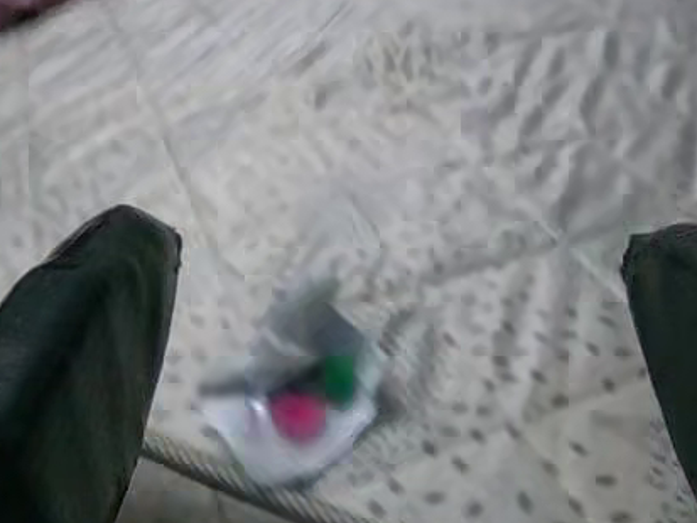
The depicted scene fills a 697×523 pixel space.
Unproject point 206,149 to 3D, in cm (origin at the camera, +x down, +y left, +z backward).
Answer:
(-8.3, 10.5, -50.3)

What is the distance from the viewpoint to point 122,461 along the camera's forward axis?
3.25 inches

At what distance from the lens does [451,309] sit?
36.7 centimetres

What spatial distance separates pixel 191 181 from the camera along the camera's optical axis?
471 mm

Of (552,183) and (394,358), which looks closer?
(394,358)

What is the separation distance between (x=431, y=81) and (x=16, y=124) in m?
0.34

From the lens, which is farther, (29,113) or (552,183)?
(29,113)

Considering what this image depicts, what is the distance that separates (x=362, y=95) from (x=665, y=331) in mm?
493

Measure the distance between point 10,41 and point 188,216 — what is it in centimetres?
39.6

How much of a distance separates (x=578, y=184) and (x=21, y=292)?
1.403 feet

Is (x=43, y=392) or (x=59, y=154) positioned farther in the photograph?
(x=59, y=154)

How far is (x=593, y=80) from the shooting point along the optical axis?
1.873 ft

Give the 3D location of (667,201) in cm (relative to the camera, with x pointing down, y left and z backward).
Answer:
(-3.8, -20.4, -43.5)

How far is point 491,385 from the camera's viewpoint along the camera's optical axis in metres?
0.33

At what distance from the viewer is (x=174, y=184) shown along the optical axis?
1.537 feet

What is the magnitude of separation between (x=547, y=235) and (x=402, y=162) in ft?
0.39

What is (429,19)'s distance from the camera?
27.15 inches

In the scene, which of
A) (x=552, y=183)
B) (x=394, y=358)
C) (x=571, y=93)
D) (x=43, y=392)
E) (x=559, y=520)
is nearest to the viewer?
(x=43, y=392)

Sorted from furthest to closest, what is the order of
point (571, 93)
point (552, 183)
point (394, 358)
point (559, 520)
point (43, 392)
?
point (571, 93), point (552, 183), point (394, 358), point (559, 520), point (43, 392)

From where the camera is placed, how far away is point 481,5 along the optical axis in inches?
28.18

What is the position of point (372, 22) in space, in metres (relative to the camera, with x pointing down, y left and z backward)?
(-0.244, -0.024, -0.686)

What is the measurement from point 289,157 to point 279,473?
256 mm

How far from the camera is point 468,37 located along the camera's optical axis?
0.65 metres
